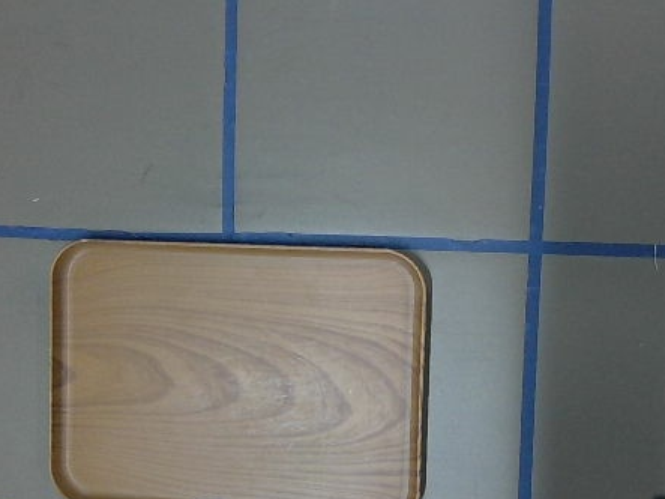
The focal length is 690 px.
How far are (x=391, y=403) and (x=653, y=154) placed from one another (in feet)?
0.898

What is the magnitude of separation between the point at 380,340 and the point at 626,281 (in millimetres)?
192

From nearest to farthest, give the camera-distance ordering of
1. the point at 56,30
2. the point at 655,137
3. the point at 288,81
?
the point at 655,137
the point at 288,81
the point at 56,30

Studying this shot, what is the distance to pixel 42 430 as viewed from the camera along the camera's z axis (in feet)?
1.989

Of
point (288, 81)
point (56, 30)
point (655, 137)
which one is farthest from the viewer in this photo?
point (56, 30)

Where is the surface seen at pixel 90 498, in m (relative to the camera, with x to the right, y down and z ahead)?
(-0.203, 0.210, 0.598)

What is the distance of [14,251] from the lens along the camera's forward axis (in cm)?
60.7

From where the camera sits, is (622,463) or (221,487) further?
(221,487)

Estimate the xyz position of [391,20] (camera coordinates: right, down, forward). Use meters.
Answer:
(0.045, -0.176, 0.535)

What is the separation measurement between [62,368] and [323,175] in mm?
275

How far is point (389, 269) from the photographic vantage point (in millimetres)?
539

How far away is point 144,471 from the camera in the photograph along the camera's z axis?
0.587 m

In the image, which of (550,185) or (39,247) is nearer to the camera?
(550,185)

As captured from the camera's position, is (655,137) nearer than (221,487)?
Yes

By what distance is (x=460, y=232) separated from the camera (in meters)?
0.529

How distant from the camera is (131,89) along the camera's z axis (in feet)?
1.903

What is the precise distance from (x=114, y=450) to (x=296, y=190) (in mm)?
266

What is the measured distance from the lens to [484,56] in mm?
521

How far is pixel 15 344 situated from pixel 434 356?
0.356m

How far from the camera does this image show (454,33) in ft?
1.723

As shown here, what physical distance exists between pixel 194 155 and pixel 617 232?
336 mm

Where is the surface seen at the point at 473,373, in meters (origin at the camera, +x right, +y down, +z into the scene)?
(0.109, 0.096, 0.530)

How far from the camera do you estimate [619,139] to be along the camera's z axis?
0.503 m
